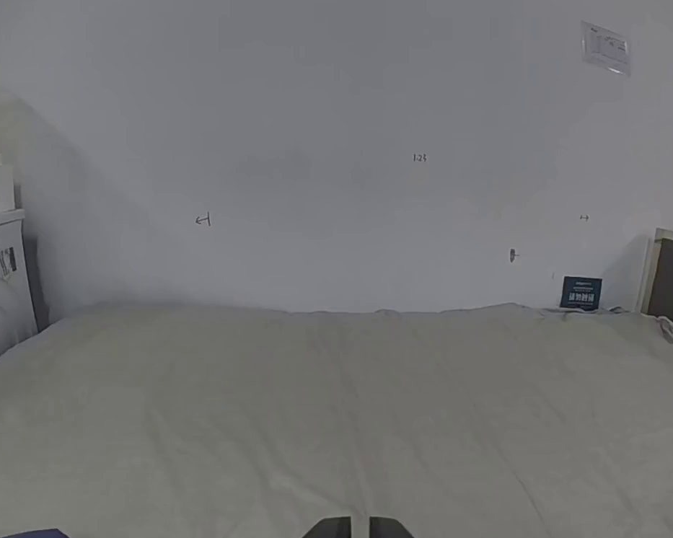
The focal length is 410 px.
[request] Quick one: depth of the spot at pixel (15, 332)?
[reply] 1.002 m.
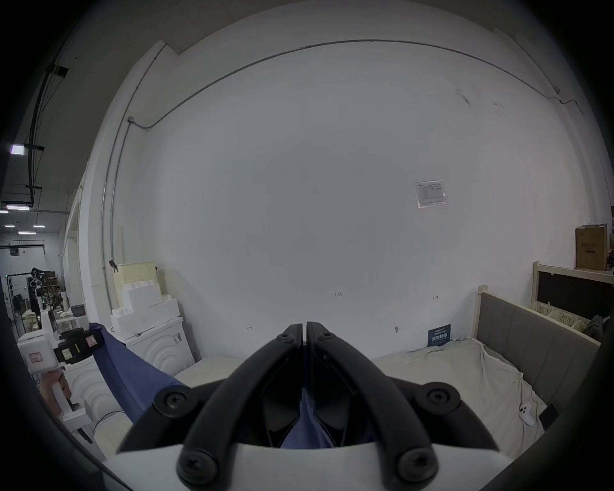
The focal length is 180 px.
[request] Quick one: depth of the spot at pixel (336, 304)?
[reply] 1.047 m.
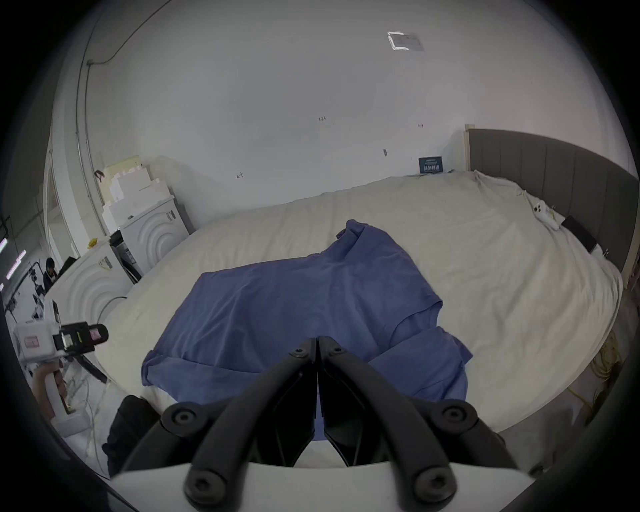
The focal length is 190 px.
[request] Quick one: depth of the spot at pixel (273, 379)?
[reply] 0.064 m.
